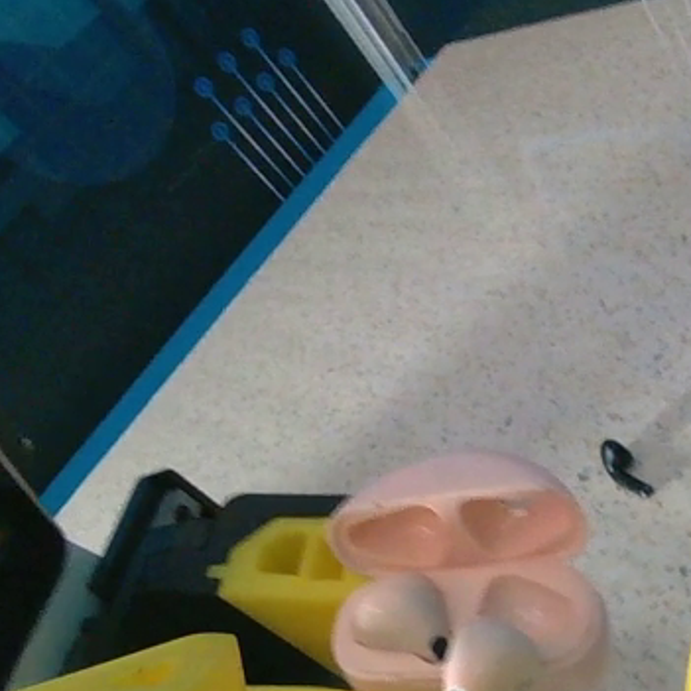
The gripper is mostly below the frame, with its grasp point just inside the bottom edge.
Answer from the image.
Figure out whether the tiny black stemmed earbud near 625,469 lies left or right of the hand. right
Does the case near 499,595 lie closer than 32 millimetres to the tips of the claw? no
Measured only along the gripper's pointing direction, how far away from the fingertips is the tiny black stemmed earbud near 625,469 (mm)? No need to be exact. Write numbers in words. two hundred thirty millimetres
